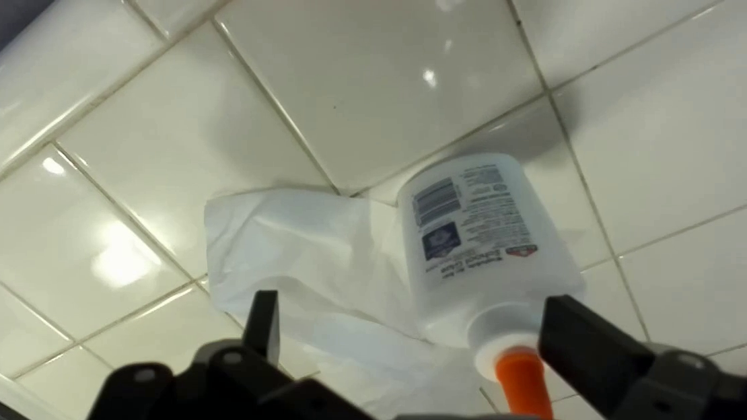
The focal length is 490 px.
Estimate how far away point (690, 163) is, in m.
0.25
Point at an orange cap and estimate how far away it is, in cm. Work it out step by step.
Position in the image: (518, 364)
Opposite edges: (504, 391), (544, 383)
Apparent size = sqrt((544 - 504)^2 + (391 - 383)^2) = 41 px
True size: about 1.4 cm
Distance = focal length * true size / apparent size = 490 * 1.4 / 41 = 16.7 cm
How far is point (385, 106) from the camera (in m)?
0.24
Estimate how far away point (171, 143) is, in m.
0.26
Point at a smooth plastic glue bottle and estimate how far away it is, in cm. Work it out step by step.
Position in the image: (491, 263)
Opposite edges: (422, 331), (567, 249)
Apparent size = sqrt((567 - 422)^2 + (331 - 249)^2) = 167 px
True size: about 6.6 cm
Distance = focal length * true size / apparent size = 490 * 6.6 / 167 = 19.4 cm
